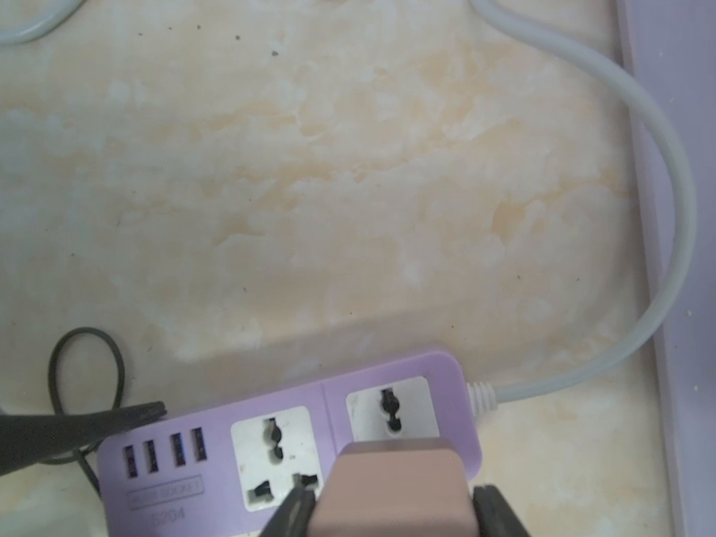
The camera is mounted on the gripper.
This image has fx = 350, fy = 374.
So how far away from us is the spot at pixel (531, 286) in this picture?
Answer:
Approx. 159 mm
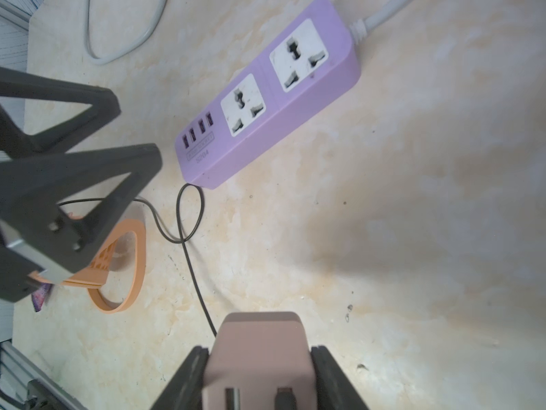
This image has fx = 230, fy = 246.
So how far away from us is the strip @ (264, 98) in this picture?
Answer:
Approx. 160 mm
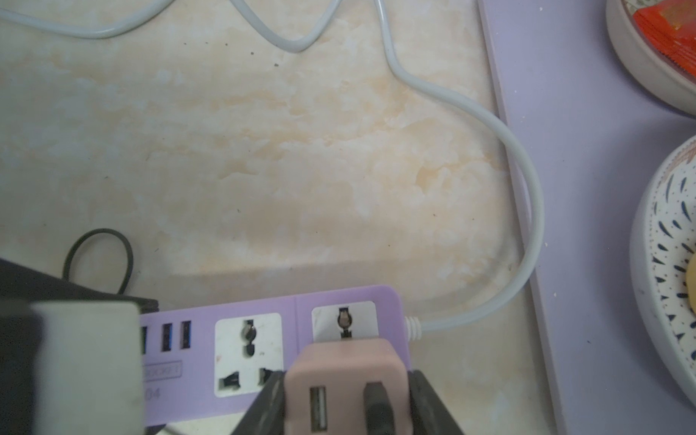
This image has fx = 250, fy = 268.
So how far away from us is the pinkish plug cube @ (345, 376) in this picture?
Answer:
Approx. 78 mm
